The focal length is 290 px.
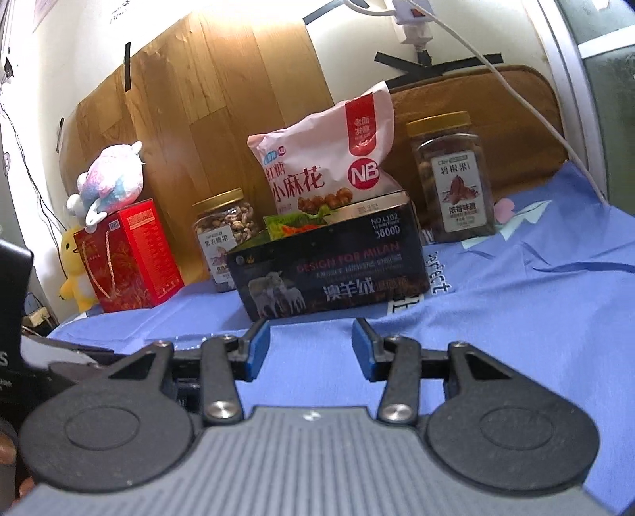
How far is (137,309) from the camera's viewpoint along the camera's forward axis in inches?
20.37

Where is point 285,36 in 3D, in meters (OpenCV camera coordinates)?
(-0.040, -0.366, 0.397)

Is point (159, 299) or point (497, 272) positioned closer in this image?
point (497, 272)

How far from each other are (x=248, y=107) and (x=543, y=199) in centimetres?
48.8

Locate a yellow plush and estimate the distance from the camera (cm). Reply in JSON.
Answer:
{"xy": [76, 274], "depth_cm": 54.4}

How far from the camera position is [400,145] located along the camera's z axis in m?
0.395

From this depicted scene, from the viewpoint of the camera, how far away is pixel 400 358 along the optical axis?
8.1 centimetres

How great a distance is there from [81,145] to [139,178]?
29.0 centimetres

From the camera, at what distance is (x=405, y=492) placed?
0.034 m

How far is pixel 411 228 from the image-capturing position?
0.808 ft

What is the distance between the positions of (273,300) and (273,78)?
363 mm

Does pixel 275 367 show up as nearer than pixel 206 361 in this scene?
No

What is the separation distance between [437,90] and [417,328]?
363 mm

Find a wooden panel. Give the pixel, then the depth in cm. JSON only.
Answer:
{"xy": [199, 99], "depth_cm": 46.6}

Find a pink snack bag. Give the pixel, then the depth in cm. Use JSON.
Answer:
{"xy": [330, 159], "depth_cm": 39.3}

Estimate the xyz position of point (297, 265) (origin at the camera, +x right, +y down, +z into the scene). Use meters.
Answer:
(-0.012, 0.011, 0.288)

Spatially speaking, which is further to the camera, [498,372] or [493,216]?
[493,216]

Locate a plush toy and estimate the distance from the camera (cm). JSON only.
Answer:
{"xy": [107, 183], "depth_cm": 42.9}

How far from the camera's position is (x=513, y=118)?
346mm

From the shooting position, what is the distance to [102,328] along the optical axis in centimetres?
43.6

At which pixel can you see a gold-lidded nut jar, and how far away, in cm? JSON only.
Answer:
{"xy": [224, 238], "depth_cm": 44.6}

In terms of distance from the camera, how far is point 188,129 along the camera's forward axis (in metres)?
0.495
